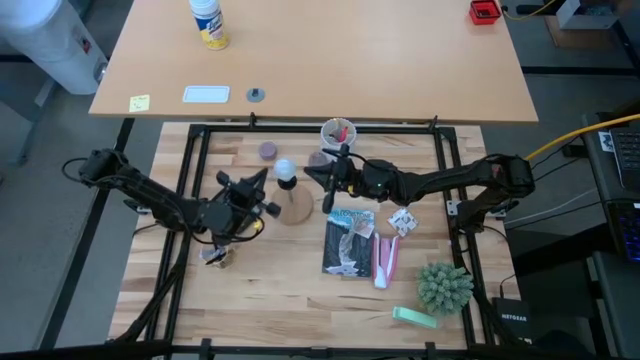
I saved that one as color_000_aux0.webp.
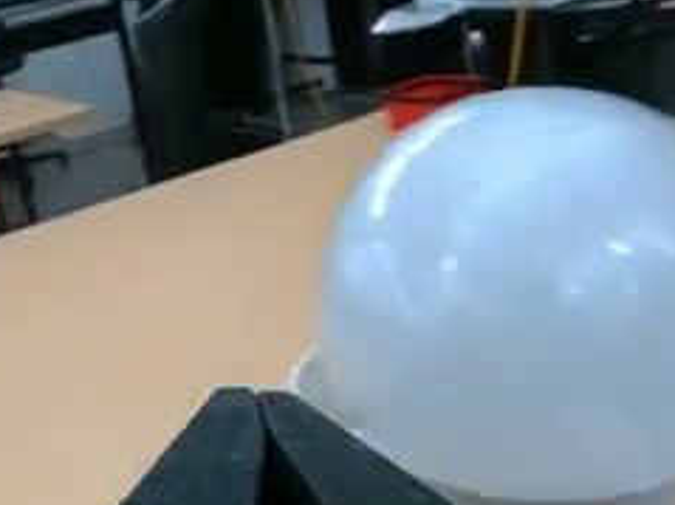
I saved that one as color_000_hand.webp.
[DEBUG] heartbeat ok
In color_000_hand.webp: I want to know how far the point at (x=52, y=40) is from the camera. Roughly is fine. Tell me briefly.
Somewhere near 3.1 m.
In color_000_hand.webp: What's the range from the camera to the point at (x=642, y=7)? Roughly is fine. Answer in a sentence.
It's roughly 2.1 m from the lens.
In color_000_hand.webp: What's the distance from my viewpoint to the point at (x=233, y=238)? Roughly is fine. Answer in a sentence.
It's roughly 1.0 m from the lens.
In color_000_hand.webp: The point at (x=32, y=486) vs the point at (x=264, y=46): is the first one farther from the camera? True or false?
false
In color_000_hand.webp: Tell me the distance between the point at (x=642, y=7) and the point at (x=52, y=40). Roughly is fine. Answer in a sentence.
They're about 2.0 m apart.
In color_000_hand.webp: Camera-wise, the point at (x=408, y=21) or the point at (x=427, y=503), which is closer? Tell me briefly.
the point at (x=427, y=503)
